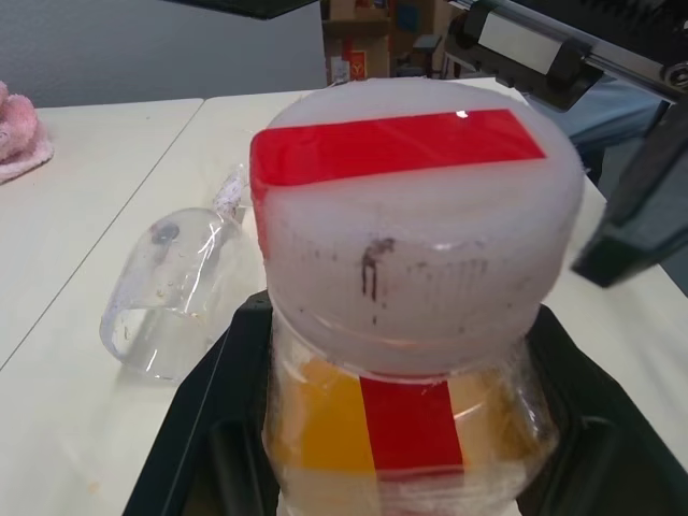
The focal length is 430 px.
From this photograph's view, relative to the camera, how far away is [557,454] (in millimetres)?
61

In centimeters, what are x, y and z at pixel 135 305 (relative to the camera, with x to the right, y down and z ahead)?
(-10.6, 2.4, 21.8)

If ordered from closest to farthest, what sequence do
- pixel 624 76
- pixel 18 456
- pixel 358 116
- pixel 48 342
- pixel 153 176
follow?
1. pixel 358 116
2. pixel 624 76
3. pixel 18 456
4. pixel 48 342
5. pixel 153 176

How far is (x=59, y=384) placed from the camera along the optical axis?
0.233m

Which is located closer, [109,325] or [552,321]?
[552,321]

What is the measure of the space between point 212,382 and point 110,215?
1.178ft

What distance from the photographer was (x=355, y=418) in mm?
60

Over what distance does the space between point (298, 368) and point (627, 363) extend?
0.219 meters

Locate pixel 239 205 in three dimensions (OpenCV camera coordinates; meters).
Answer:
(-0.086, -0.045, 0.354)

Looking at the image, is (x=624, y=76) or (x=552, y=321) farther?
(x=624, y=76)

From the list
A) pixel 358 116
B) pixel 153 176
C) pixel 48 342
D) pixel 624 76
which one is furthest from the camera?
pixel 153 176

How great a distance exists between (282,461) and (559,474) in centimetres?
4.1

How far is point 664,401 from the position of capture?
19.9 centimetres

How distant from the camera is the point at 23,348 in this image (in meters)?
0.256

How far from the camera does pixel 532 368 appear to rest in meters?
0.068

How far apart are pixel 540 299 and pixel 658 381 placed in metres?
0.200

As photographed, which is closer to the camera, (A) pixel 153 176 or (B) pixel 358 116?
(B) pixel 358 116

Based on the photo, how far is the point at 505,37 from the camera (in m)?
0.106

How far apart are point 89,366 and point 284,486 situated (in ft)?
0.736

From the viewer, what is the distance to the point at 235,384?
0.063 meters

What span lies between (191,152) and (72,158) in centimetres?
13.9

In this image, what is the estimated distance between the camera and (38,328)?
0.268 meters

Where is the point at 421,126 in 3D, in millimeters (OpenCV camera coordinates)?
(11, -19, 61)
